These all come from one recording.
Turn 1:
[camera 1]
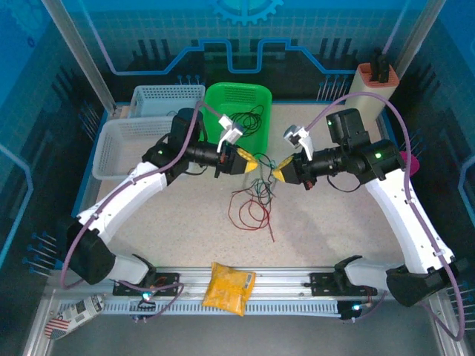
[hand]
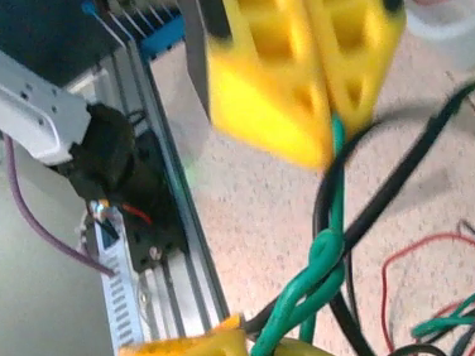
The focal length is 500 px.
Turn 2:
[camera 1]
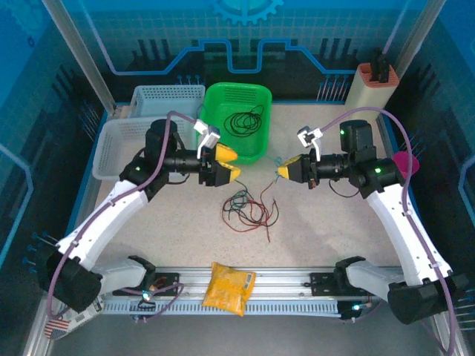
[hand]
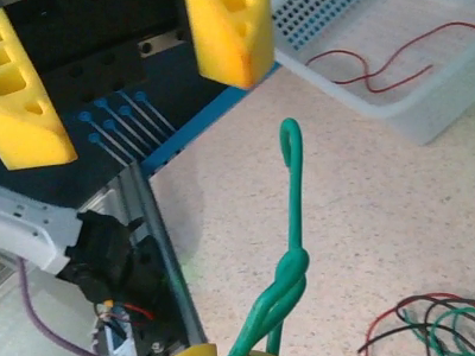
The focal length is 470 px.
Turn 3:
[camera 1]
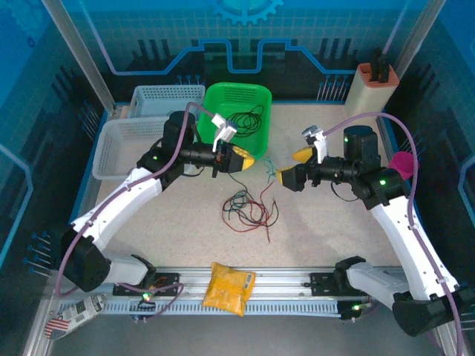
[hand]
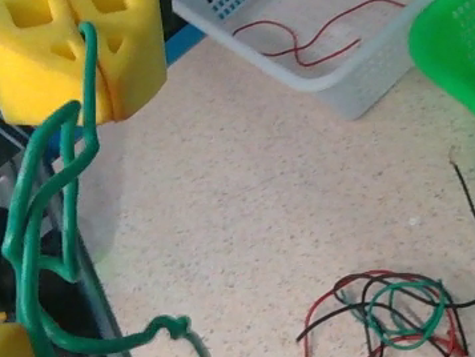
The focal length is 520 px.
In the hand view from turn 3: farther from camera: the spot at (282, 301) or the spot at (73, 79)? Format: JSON {"result": "spot at (282, 301)"}
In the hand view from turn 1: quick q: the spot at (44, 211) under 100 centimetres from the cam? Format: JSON {"result": true}
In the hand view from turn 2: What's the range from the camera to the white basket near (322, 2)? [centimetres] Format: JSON {"result_cm": 70.1}
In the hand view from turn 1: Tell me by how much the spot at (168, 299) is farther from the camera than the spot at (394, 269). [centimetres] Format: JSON {"result_cm": 10.1}
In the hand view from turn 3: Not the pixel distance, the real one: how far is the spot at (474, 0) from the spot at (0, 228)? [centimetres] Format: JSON {"result_cm": 49.1}
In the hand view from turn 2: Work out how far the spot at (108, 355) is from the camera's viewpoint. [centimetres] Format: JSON {"result_cm": 59.5}
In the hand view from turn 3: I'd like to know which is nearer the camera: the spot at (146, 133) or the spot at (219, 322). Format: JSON {"result": "spot at (219, 322)"}
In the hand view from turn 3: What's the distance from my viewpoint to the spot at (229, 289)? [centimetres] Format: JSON {"result_cm": 50.6}
